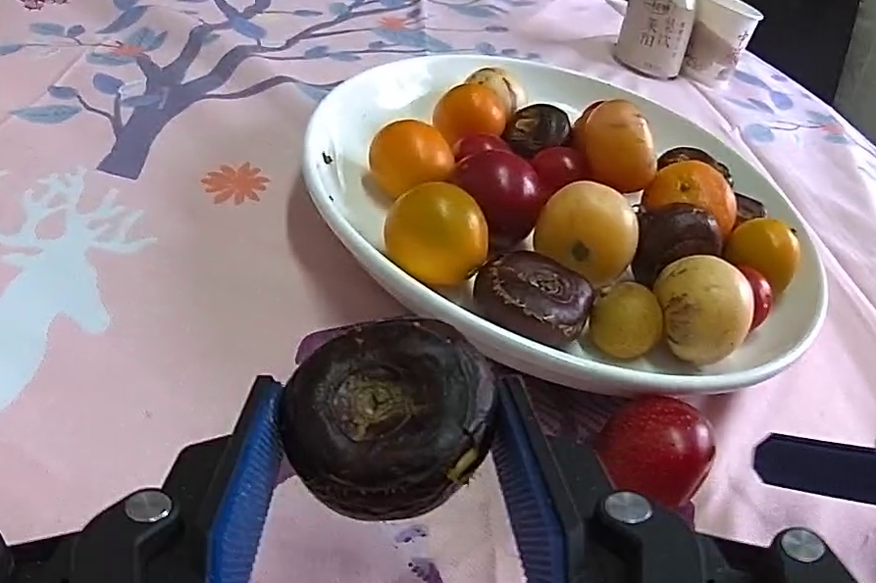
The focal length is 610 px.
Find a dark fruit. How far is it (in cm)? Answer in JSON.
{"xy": [386, 414], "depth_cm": 10.7}
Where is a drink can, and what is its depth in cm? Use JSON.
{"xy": [658, 17], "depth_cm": 46.8}
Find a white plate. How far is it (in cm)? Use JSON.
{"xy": [402, 87], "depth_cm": 33.1}
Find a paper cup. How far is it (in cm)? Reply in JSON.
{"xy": [724, 22], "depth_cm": 46.3}
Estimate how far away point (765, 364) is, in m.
0.178
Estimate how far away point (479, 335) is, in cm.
17.8
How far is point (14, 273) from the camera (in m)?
0.212
